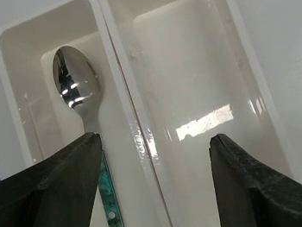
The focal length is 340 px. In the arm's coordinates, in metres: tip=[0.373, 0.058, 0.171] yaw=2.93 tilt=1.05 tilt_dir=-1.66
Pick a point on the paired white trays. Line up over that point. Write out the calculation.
Paired white trays: pixel (181, 53)
Going straight down, the gripper lands at: (196, 144)
Offset right in the image: about -0.011 m
Offset up in the image: about 0.081 m
Image right, in the arm's axes = (cos(yaw), sin(yaw)) = (cos(2.93), sin(2.93)) = (-0.978, 0.210)
Image up, in the arm's axes = (-sin(yaw), cos(yaw)) = (-0.210, -0.978)
Move = offset right * image right + offset up * image up = -0.011 * (-0.978, 0.210) + 0.081 * (-0.210, -0.978) = (-0.006, -0.082) m
Goal = tip + move = (0.373, 0.058) + (-0.006, -0.082) = (0.367, -0.024) m
Distance to move = sqrt((-0.006)^2 + (-0.082)^2) = 0.082 m
Lined up to begin with (within 0.02 m)? 0.082 >= 0.02, so no
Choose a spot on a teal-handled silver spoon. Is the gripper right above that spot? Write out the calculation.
Teal-handled silver spoon: pixel (79, 84)
Going straight down, the gripper lands at: (196, 144)
Offset right in the image: about -0.098 m
Offset up in the image: about 0.054 m
Image right, in the arm's axes = (cos(yaw), sin(yaw)) = (cos(2.93), sin(2.93)) = (-0.978, 0.210)
Image up, in the arm's axes = (-sin(yaw), cos(yaw)) = (-0.210, -0.978)
Move = offset right * image right + offset up * image up = -0.098 * (-0.978, 0.210) + 0.054 * (-0.210, -0.978) = (0.085, -0.073) m
Goal = tip + move = (0.373, 0.058) + (0.085, -0.073) = (0.458, -0.015) m
Distance to move = sqrt(0.085^2 + (-0.073)^2) = 0.112 m
Lined up (within 0.02 m)? 0.112 >= 0.02, so no
